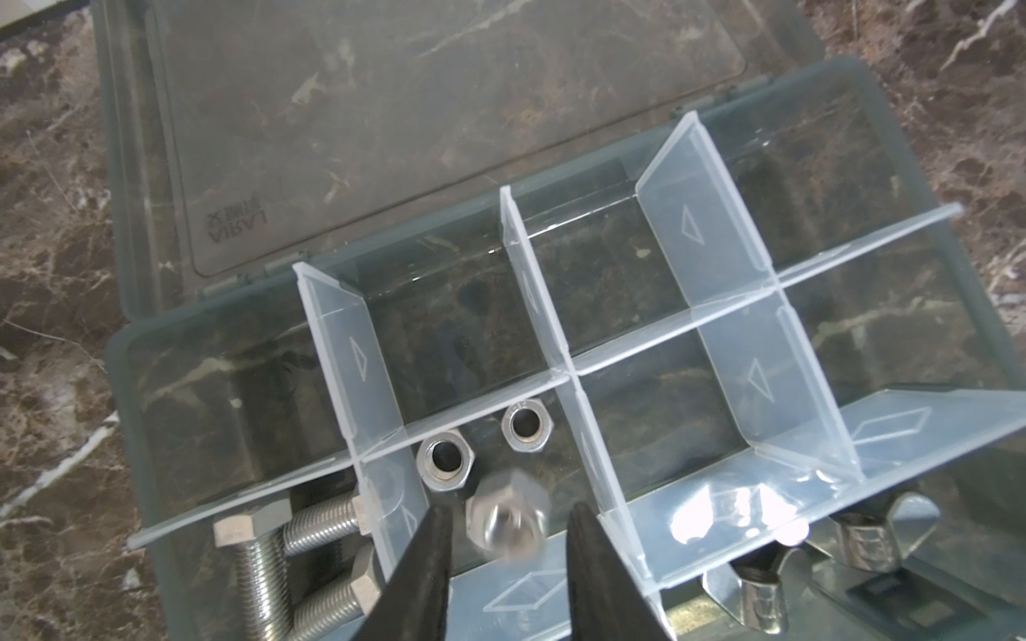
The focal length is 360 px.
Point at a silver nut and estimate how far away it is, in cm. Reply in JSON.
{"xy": [508, 518], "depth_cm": 14.5}
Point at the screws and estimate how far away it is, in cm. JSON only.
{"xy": [261, 554], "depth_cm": 13.7}
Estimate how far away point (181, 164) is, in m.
0.182
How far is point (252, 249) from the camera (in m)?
0.178
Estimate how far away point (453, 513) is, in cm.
16.2
